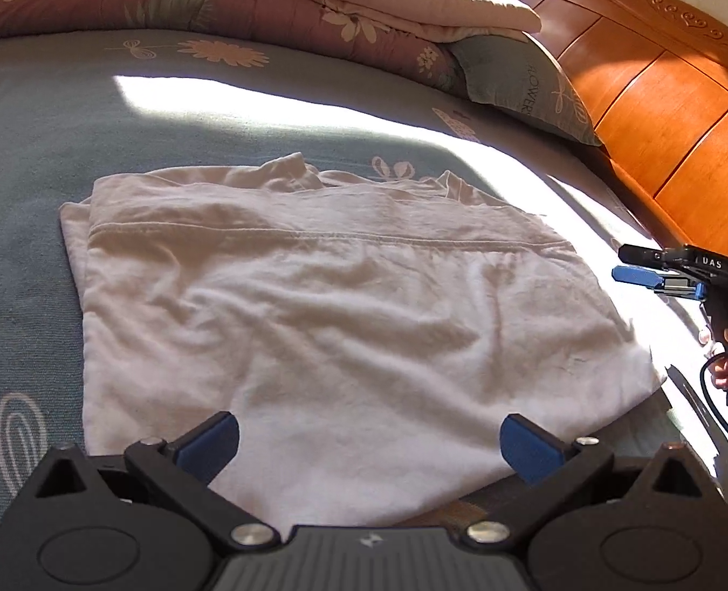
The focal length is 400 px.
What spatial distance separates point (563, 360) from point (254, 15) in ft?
2.378

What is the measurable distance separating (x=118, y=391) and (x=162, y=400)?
0.020 metres

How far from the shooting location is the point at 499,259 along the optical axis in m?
0.346

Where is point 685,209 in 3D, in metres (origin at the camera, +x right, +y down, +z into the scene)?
(0.731, -0.211, 0.687)

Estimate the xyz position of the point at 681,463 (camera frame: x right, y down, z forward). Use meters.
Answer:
(0.076, 0.038, 0.067)

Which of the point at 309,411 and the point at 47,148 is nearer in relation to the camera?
the point at 309,411

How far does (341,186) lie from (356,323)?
0.509ft

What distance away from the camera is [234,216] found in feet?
0.825

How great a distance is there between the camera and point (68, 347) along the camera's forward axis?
0.499ft

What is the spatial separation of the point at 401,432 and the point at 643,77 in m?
1.125

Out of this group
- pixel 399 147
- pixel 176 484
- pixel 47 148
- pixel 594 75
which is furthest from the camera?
pixel 594 75

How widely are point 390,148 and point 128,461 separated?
420 mm

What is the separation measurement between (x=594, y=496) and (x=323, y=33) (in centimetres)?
80.7

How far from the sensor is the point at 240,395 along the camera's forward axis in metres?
0.174

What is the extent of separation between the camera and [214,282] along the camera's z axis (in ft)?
0.690

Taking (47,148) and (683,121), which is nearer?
(47,148)

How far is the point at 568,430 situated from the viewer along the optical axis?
23.9cm

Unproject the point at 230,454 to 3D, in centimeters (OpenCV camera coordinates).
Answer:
(-4.6, 5.4, 12.6)

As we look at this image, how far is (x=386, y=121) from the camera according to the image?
494 millimetres

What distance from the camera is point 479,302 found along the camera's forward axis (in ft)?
0.957

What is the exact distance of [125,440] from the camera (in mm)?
135

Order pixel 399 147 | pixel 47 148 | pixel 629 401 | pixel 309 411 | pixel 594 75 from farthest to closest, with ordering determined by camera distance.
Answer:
pixel 594 75
pixel 399 147
pixel 629 401
pixel 47 148
pixel 309 411

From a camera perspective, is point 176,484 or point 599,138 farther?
point 599,138
